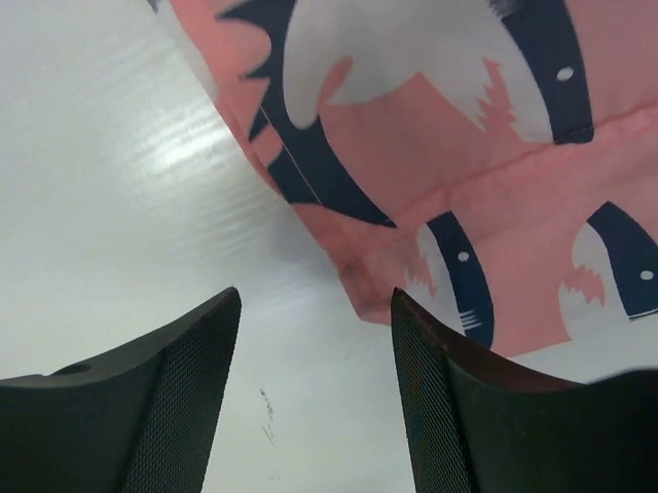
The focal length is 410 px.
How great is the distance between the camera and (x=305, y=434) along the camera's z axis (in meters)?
0.231

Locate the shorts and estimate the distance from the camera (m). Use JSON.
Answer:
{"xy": [463, 154], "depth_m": 0.142}

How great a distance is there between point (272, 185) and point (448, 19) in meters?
0.084

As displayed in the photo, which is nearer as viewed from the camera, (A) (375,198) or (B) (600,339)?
(A) (375,198)

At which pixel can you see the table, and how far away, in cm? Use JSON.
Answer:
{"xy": [124, 185], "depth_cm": 16.3}

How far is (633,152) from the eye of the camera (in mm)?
134

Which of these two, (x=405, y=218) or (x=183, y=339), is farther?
(x=405, y=218)

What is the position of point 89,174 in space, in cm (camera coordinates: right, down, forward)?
(-9.6, -3.1, 16.1)

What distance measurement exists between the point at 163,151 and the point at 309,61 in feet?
0.219

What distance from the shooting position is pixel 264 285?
0.185m

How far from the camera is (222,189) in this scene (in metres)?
0.164

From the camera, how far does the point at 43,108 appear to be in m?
0.150

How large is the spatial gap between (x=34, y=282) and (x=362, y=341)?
0.514 feet

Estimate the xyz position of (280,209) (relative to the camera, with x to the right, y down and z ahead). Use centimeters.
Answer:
(-2.0, -1.7, 16.8)

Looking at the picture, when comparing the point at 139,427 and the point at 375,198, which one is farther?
the point at 375,198

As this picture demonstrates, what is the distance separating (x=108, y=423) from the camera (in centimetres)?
6.1

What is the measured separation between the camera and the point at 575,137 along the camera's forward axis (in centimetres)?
13.6

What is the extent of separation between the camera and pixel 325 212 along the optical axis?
160mm

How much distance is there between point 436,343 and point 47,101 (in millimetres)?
161
